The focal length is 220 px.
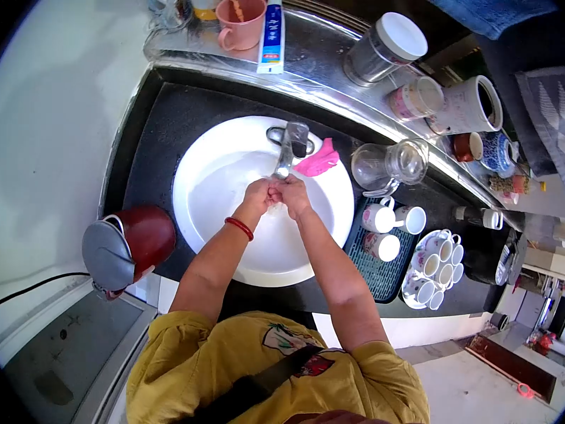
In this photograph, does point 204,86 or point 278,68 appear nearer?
point 278,68

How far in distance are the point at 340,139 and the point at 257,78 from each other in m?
0.277

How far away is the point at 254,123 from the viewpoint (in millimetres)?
523

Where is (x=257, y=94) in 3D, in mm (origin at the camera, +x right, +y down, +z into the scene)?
(-68, -305, 503)

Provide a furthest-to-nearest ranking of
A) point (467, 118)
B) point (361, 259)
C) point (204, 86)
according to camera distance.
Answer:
point (361, 259)
point (204, 86)
point (467, 118)

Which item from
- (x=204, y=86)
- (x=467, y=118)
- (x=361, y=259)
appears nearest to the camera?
(x=467, y=118)

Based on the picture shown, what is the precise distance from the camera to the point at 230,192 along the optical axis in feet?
2.120

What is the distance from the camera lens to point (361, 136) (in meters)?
0.532

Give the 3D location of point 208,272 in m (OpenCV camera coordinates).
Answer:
(-0.129, 0.104, 0.351)

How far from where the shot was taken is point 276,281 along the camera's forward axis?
56.3cm

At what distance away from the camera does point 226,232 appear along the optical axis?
423 mm

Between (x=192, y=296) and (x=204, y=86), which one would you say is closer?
(x=192, y=296)

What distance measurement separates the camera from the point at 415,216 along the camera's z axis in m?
0.519

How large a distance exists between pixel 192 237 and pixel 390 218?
51.4 centimetres

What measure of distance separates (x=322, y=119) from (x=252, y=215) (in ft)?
1.020

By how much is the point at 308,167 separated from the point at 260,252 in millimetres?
267

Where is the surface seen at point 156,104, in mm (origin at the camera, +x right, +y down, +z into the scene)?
(-355, -295, 473)

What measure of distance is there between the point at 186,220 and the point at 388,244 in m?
0.522

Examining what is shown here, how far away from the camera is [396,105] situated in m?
0.393

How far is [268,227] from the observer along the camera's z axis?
640 millimetres

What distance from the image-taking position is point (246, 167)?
64.4 centimetres

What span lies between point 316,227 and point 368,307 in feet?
0.630

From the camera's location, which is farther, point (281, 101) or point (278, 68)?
point (281, 101)
